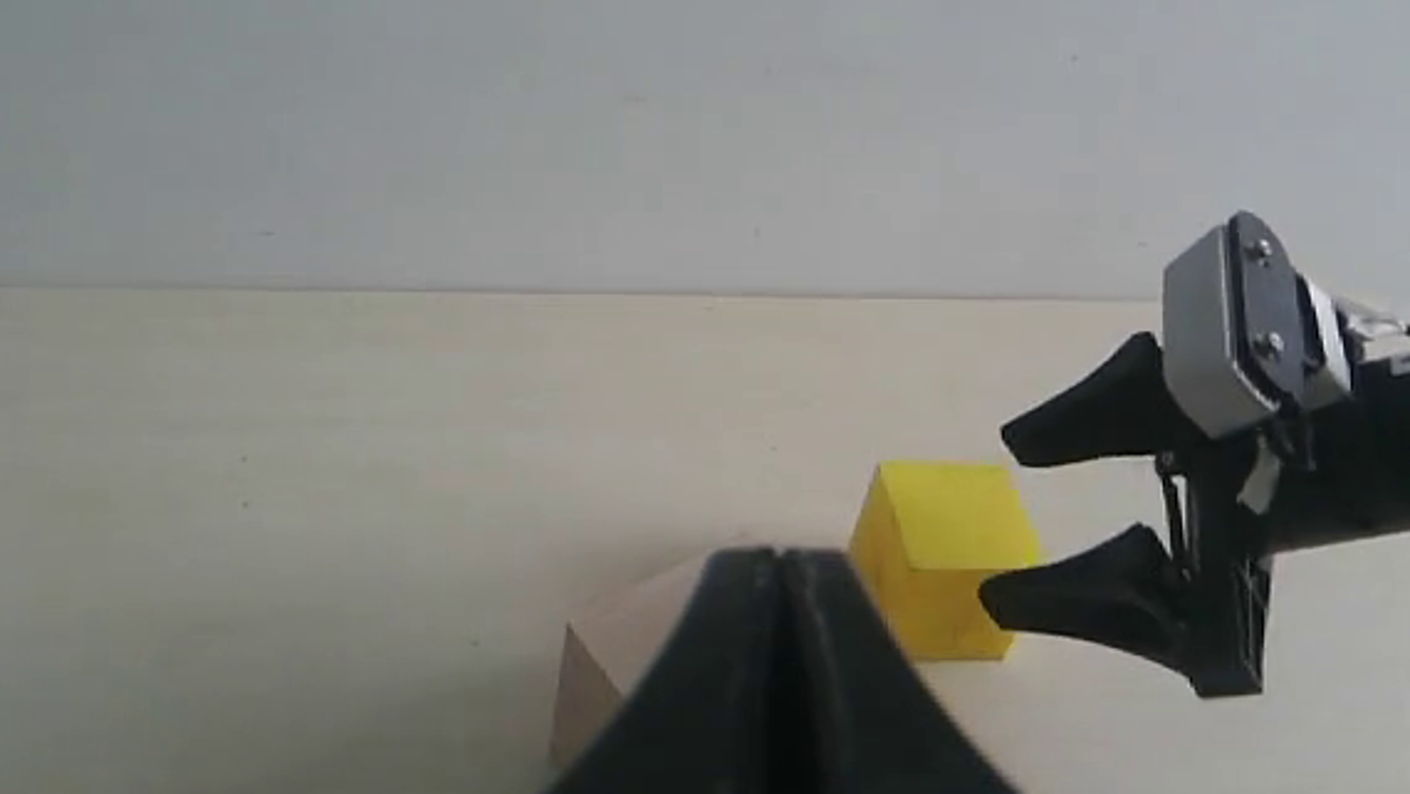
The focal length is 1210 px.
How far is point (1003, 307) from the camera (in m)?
0.751
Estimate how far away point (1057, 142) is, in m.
0.692
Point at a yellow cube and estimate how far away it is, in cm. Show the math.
Pixel: (943, 525)
Opposite edges: (946, 463), (946, 659)
Span in pixels = 659 - 463 = 196 px
Real span: about 8.2 cm
Distance from the camera = focal length * real span / span in pixels = 1210 * 8.2 / 196 = 50.6 cm
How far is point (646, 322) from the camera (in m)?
0.670
